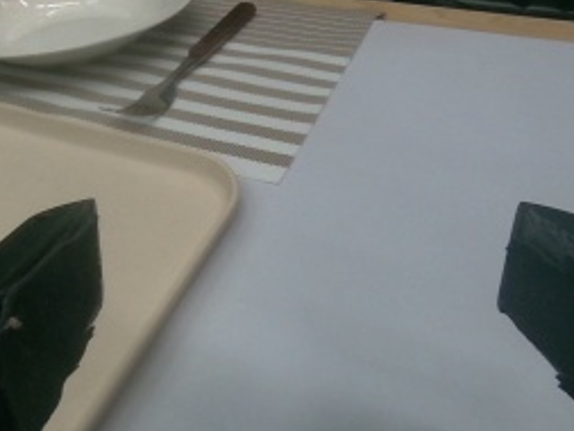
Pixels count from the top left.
the spot at pixel (495, 311) depth value (mm) = 205
straight-line distance the spot at pixel (287, 264) to the spot at pixel (470, 298) (mm) = 77
the spot at pixel (250, 180) camera depth (mm) = 263
the spot at pixel (82, 275) depth (mm) = 80
the spot at pixel (287, 264)-the spot at pixel (262, 379) closer to camera = spot at pixel (262, 379)
